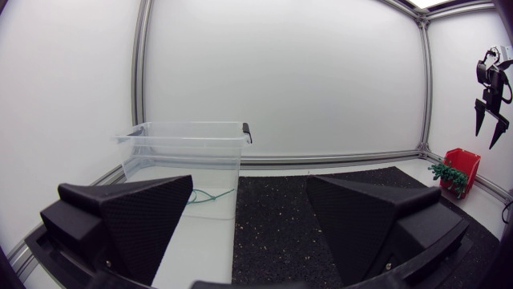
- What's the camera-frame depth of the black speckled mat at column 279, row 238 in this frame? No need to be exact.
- Approx. 27 cm.
